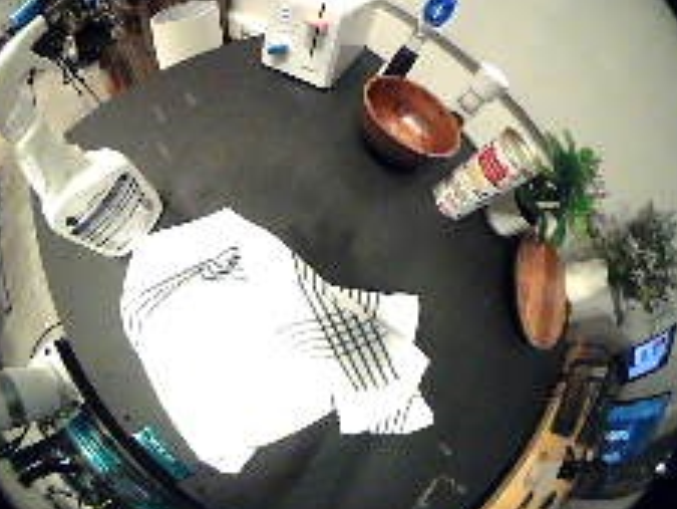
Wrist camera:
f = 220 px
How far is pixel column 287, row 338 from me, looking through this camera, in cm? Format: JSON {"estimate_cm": 24.6}
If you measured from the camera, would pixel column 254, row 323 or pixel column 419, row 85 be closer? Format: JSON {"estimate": "pixel column 254, row 323"}
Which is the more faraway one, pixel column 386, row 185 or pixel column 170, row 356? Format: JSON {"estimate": "pixel column 386, row 185"}
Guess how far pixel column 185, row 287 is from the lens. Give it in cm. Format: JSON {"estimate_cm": 23.7}
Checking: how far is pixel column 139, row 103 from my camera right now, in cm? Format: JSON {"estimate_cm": 27.1}
